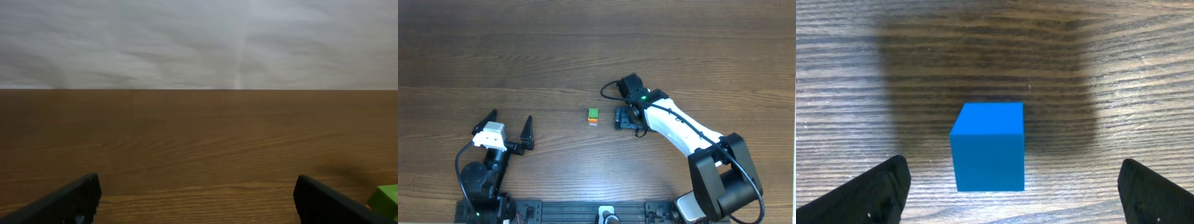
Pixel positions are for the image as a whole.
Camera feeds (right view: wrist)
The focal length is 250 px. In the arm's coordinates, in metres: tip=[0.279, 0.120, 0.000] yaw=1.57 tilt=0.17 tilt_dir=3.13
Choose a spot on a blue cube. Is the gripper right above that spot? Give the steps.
Blue cube: pixel (989, 145)
Spot straight below the gripper: (1013, 171)
Gap right in the image ≈ -0.009 m
Gap up in the image ≈ 0.017 m
Image right, in the arm's axes = (cos(yaw), sin(yaw)) = (cos(1.57), sin(1.57)) = (0.001, 1.000)
Image up, in the arm's axes = (-sin(yaw), cos(yaw)) = (-1.000, 0.001)
Move = gap right × image right + gap up × image up = -0.009 × (0.001, 1.000) + 0.017 × (-1.000, 0.001) = (-0.017, -0.009) m
Target = tip + move = (0.279, 0.120) + (-0.017, -0.009) = (0.262, 0.111) m
Length of the move = √((-0.017)² + (-0.009)²) = 0.019 m
Lined up (within 0.02 m)? 0.019 < 0.02, so yes
